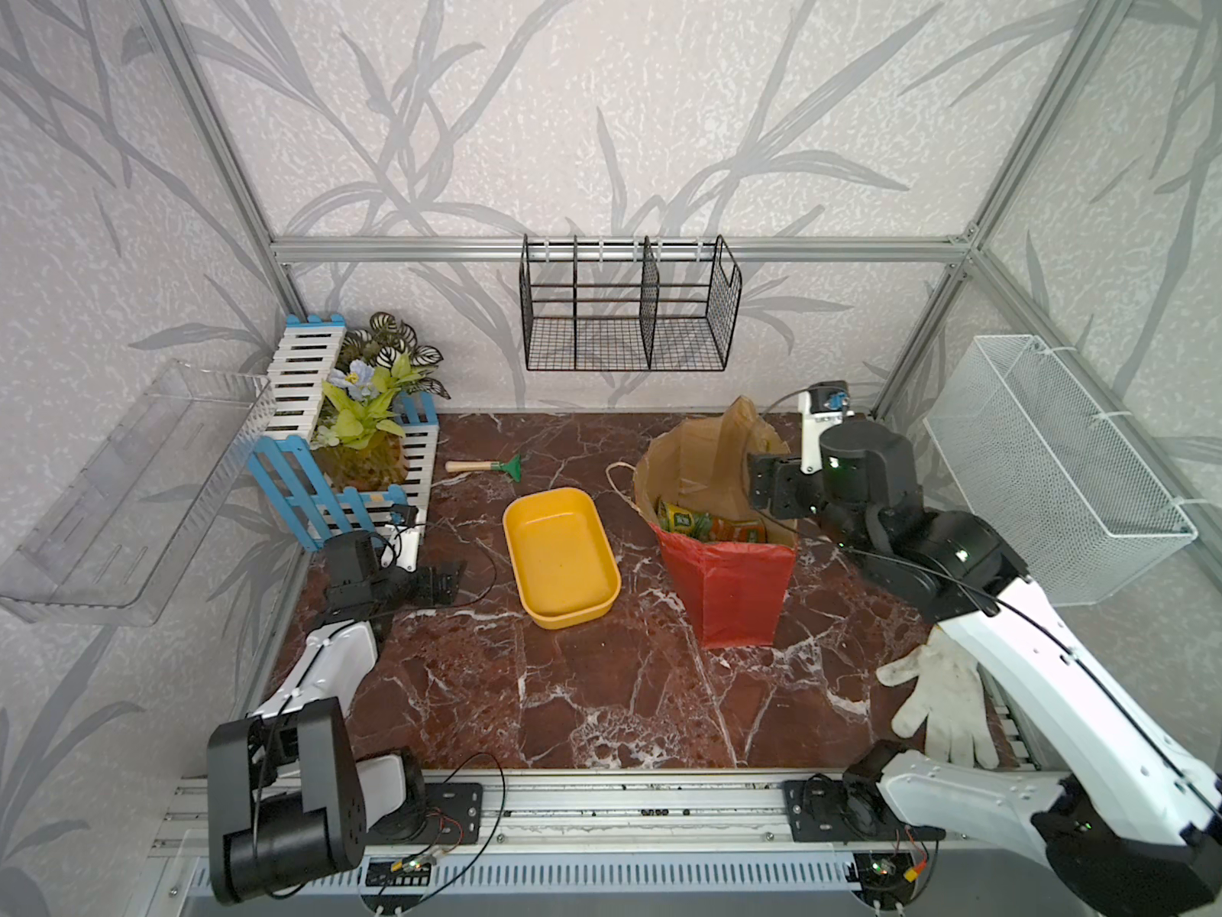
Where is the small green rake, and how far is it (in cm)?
(515, 468), 116.1 cm
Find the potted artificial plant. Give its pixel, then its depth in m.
(364, 443), 0.923 m
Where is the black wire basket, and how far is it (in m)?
(584, 304), 1.076 m
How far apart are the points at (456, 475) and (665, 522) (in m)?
0.442
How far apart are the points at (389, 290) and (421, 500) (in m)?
0.398
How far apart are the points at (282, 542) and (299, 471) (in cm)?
26.7
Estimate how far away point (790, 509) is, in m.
0.603
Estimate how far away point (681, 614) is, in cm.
93.7
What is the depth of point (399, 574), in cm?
79.6
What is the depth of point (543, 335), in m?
0.978
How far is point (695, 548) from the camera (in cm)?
74.7
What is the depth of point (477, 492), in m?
1.103
